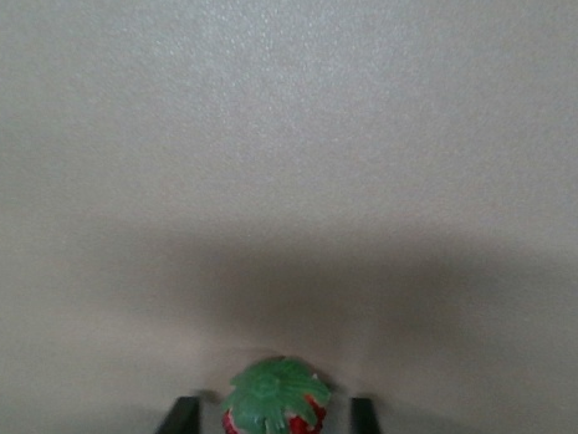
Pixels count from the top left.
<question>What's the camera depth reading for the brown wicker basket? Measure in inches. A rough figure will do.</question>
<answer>I don't see any brown wicker basket in this image.</answer>
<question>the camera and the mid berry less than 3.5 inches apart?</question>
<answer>no</answer>
